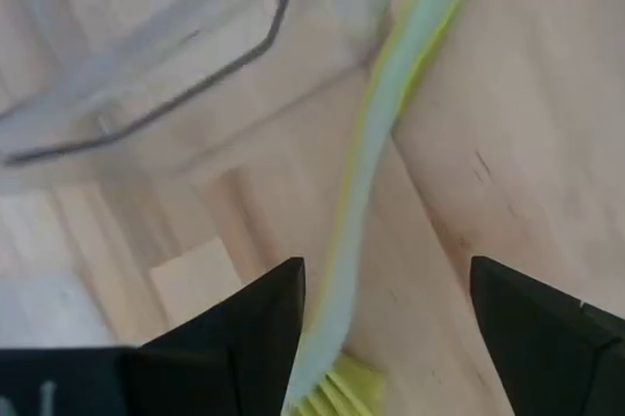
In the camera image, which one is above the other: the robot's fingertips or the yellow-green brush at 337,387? the robot's fingertips
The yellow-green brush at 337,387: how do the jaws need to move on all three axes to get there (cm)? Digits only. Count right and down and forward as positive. (-1.9, 7.1, 2.9)
